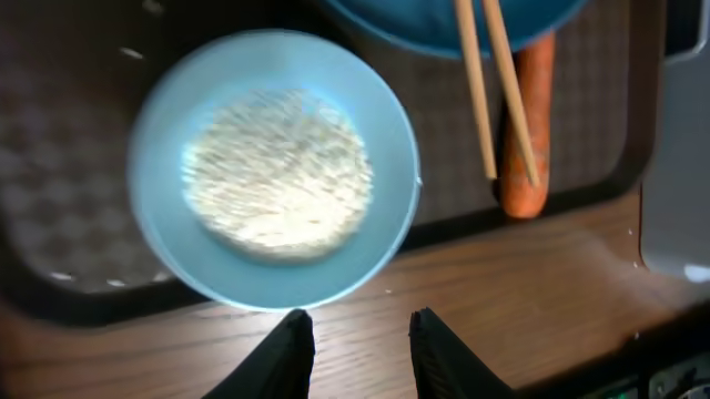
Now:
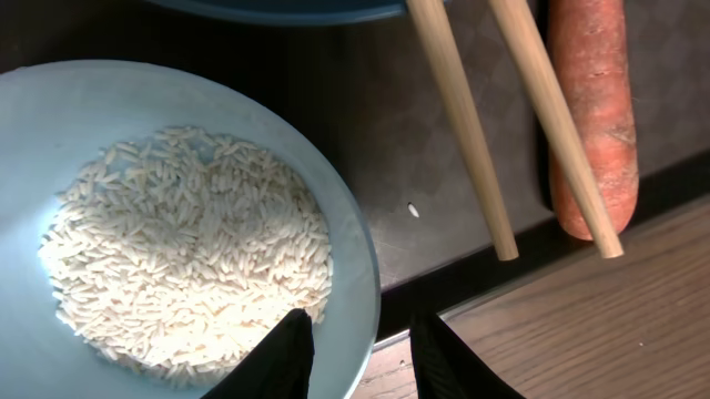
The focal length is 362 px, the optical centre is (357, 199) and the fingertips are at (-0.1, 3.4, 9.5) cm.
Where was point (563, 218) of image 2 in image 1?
[505, 203]
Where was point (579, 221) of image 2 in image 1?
[516, 203]
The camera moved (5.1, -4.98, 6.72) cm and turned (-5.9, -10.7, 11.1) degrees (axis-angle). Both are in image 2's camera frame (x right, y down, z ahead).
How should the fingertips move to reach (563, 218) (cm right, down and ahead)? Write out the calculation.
Match in image 1: (505, 203)
Lens distortion: small
Corrected for the turn = (505, 203) rotated by (5.9, 10.7, -11.1) degrees = (587, 125)
Disparity in y = 125 − 218 = -93 px
Pixels from centre = 125 − 199 = -74 px
Depth = (focal length × move down − pixels from centre × move ahead) / disparity = (362 × (-4.98) − (-74) × 6.72) / (-93) = (-1802.76 − (-497.28)) / (-93) = -1305.48 / (-93) = 14.0 cm
Right of the camera = (x − centre x) × depth / focal length = (563 − 357) × 14.0 / 362 = 8.0 cm
Down from the camera = (y − centre y) × depth / focal length = (218 − 199) × 14.0 / 362 = 0.7 cm
From the fingertips = (right, down, depth) − fingertips = (8.0, 0.7, 14.0) − (-0.1, 3.4, 9.5) = (8.1, -2.7, 4.5) cm
Between the fingers? no
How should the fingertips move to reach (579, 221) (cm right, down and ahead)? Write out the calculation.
Match in image 1: (516, 203)
Lens distortion: small
Corrected for the turn = (516, 203) rotated by (5.9, 10.7, -11.1) degrees = (600, 123)
Disparity in y = 123 − 221 = -98 px
Pixels from centre = 123 − 199 = -76 px
Depth = (focal length × move down − pixels from centre × move ahead) / disparity = (362 × (-4.98) − (-76) × 6.72) / (-98) = (-1802.76 − (-510.72)) / (-98) = -1292.04 / (-98) = 13.2 cm
Right of the camera = (x − centre x) × depth / focal length = (579 − 357) × 13.2 / 362 = 8.1 cm
Down from the camera = (y − centre y) × depth / focal length = (221 − 199) × 13.2 / 362 = 0.8 cm
From the fingertips = (right, down, depth) − fingertips = (8.1, 0.8, 13.2) − (-0.1, 3.4, 9.5) = (8.2, -2.6, 3.7) cm
Between the fingers? no
